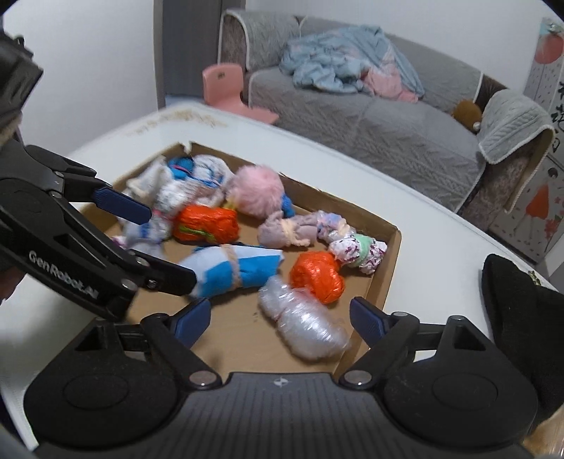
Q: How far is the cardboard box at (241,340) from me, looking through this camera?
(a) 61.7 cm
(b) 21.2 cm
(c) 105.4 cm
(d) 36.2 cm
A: (b)
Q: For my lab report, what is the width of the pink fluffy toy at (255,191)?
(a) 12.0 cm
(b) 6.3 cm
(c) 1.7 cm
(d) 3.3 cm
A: (b)
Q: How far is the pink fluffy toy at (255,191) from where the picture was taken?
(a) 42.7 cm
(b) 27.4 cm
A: (b)
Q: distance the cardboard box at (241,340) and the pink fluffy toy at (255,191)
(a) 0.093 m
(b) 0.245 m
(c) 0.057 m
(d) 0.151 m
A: (d)
